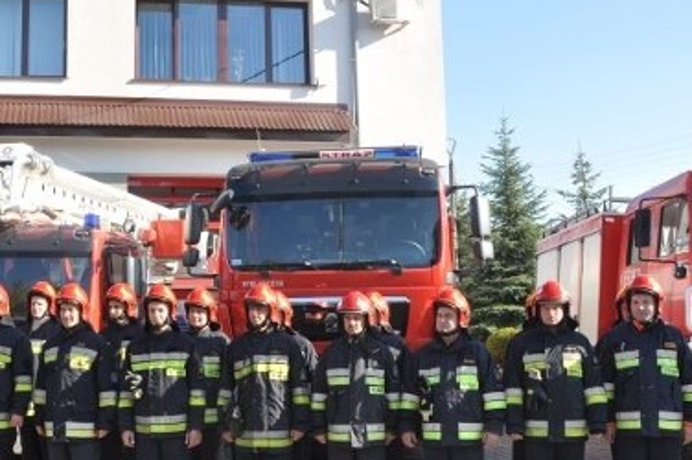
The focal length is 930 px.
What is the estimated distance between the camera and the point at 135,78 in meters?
17.1

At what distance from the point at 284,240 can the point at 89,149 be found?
9.07 metres

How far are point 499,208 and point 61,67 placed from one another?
1677cm

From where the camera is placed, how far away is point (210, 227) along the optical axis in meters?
10.6

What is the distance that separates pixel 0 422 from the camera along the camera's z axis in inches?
265

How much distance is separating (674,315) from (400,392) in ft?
13.4

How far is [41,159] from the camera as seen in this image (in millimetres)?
9545

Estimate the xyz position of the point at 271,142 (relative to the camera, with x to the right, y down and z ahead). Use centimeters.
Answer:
(-137, -160, 1697)

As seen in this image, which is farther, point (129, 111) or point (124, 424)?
point (129, 111)

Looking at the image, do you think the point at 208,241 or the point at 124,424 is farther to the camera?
the point at 208,241

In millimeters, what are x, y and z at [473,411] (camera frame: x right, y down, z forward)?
(854, 1219, 6337)

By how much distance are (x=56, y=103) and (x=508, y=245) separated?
16451 millimetres

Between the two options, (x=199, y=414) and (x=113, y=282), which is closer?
(x=199, y=414)

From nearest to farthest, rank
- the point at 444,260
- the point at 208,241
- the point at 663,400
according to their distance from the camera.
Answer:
1. the point at 663,400
2. the point at 444,260
3. the point at 208,241

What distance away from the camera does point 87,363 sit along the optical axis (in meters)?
6.70

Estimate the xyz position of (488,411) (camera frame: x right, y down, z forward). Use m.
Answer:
(0.96, 1.22, 6.37)

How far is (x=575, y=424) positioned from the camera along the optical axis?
20.8 ft

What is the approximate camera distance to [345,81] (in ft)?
58.6

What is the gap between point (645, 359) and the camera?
643cm

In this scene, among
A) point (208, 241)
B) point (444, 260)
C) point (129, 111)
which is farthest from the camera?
point (129, 111)

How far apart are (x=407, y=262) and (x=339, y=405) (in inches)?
85.6

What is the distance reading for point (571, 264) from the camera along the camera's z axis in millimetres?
13085

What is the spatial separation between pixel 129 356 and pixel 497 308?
2142cm
